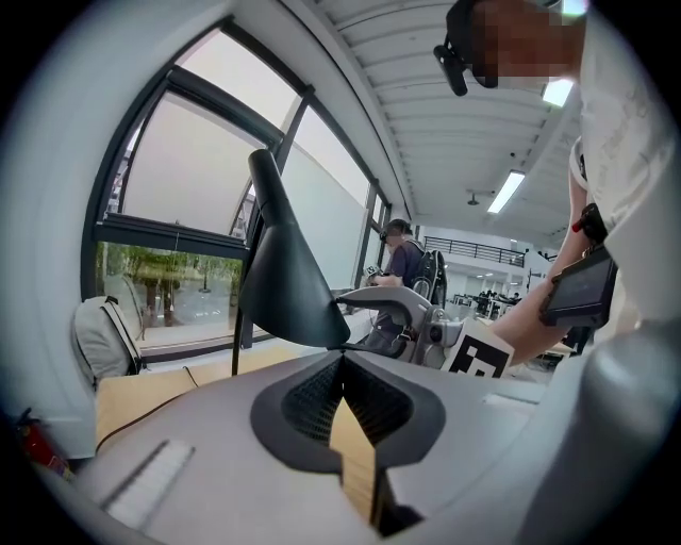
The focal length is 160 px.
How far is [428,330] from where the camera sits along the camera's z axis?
0.513 feet

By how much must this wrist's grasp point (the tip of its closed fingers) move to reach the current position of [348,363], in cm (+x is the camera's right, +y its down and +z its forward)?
(-0.2, 0.7, -1.3)

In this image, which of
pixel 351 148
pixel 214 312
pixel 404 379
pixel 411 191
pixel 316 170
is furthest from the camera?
pixel 411 191

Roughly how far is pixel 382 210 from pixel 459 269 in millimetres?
2992

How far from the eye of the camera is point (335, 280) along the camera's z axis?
199.4 centimetres

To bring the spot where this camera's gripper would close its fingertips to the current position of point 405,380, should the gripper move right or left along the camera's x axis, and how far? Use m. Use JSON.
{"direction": "right", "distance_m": 0.025}

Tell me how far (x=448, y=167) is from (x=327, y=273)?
2385 mm

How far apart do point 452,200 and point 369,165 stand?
1.95m

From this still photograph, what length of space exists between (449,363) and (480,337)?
4.0 centimetres

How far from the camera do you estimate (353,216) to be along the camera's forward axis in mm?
2090

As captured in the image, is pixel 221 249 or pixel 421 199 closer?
pixel 221 249

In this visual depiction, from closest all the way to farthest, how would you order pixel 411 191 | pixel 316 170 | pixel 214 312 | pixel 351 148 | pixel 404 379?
pixel 404 379 → pixel 214 312 → pixel 316 170 → pixel 351 148 → pixel 411 191

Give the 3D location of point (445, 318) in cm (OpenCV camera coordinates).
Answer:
(11.5, 5.1, 15.3)

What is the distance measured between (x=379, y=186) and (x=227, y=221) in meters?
2.49

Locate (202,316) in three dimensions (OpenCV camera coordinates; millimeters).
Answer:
(-892, 291, 838)

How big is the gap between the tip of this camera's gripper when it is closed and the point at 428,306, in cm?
12.0

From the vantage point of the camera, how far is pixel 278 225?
0.595 feet

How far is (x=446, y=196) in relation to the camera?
2638mm

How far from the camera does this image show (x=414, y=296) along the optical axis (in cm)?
18.5

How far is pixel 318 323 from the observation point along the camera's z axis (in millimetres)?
166

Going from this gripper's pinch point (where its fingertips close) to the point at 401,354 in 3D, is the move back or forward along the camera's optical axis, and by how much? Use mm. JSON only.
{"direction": "forward", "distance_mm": 53}

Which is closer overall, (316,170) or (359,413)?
(359,413)

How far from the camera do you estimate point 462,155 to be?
1.56 m

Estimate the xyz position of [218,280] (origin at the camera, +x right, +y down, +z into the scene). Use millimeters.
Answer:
(-787, 55, 900)

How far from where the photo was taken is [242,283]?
98.1cm

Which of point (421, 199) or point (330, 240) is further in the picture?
point (421, 199)

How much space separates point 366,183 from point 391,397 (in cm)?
268.6
